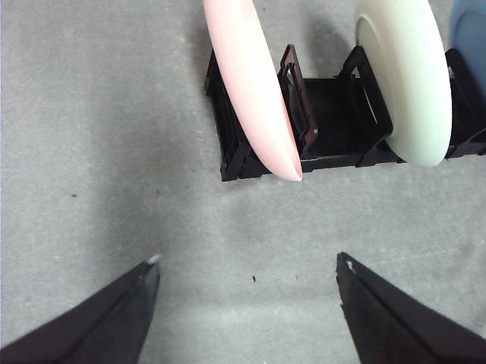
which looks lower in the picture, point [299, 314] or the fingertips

Point [299, 314].

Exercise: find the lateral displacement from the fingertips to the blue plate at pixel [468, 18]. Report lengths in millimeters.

Right: 230 millimeters.

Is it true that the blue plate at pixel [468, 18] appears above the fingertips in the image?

Yes.

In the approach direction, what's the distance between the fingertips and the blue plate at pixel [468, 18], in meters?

0.296 meters.

